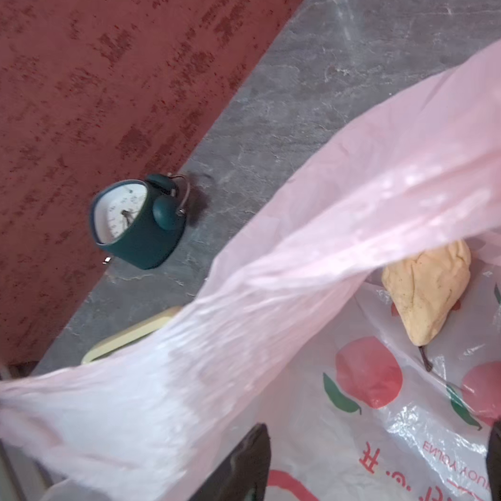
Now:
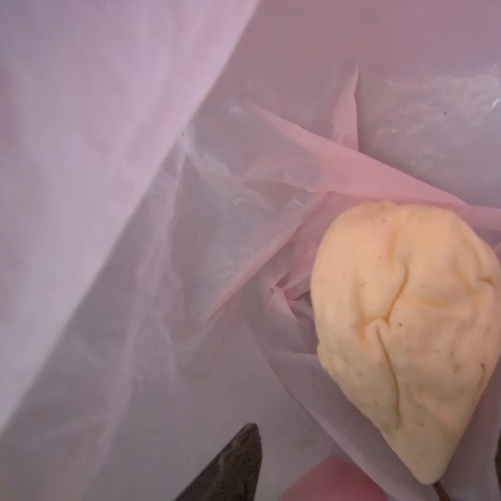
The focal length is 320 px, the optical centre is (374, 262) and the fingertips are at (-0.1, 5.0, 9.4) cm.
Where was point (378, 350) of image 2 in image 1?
[410, 271]
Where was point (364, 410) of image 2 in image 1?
[393, 299]
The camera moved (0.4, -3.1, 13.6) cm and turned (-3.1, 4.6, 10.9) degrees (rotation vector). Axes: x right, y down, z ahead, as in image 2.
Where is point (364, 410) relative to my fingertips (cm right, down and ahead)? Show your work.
In image 1: (393, 299)
Lens distortion: small
With the camera's turn undone = (393, 299) rotated by (3.1, -4.6, -10.9) degrees = (372, 280)
Parallax in y = 280 − 410 = -130 px
Pixels from centre = 280 − 262 = 18 px
Depth = (focal length × move down − pixels from centre × move ahead) / parallax = (320 × (-3.1) − 18 × 13.6) / (-130) = (-992 − 244.8) / (-130) = -1236.8 / (-130) = 9.5 cm
Right of the camera ≈ -0.3 cm
Down from the camera ≈ 4.1 cm
Offset = (right, down, depth) − fingertips = (-0.3, 4.1, 9.5) − (-0.1, 5.0, 9.4) = (-0.2, -0.9, 0.1) cm
Would the fingertips close on that exact spot? maybe
